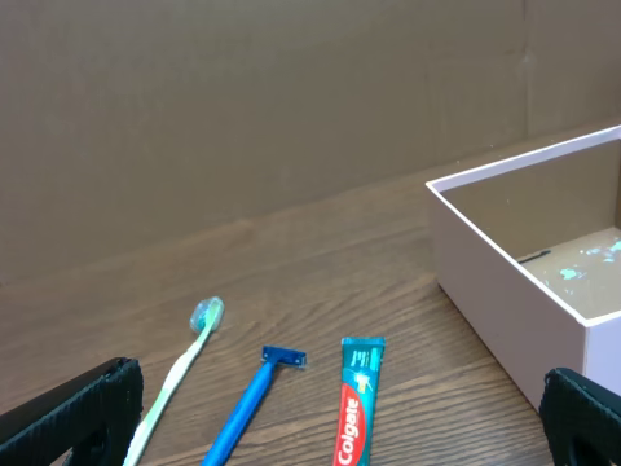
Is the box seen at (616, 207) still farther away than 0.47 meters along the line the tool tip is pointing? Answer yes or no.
No
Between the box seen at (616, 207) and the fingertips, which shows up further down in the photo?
The fingertips
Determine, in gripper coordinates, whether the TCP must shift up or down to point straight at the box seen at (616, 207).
Down
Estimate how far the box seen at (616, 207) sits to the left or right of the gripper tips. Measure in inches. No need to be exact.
10 inches to the right
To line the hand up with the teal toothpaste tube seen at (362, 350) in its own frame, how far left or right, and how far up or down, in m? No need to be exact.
0.02 meters to the right, 0.16 meters down
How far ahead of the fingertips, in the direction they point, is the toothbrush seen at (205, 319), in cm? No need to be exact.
26 centimeters
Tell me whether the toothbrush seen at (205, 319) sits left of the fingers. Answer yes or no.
Yes
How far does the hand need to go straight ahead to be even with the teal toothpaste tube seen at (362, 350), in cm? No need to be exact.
19 centimeters
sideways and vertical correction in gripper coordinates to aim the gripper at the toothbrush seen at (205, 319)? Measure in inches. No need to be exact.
5 inches to the left, 7 inches down
